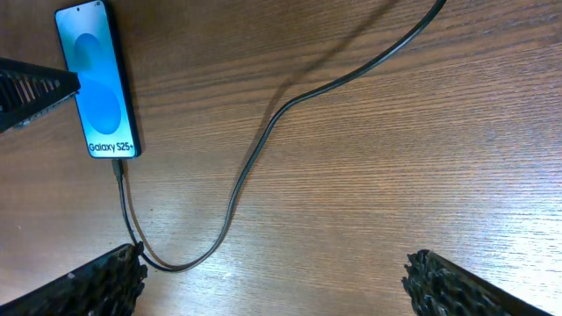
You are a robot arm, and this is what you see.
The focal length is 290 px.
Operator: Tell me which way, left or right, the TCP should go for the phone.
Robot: left
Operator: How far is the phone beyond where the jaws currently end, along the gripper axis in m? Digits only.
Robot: 0.25
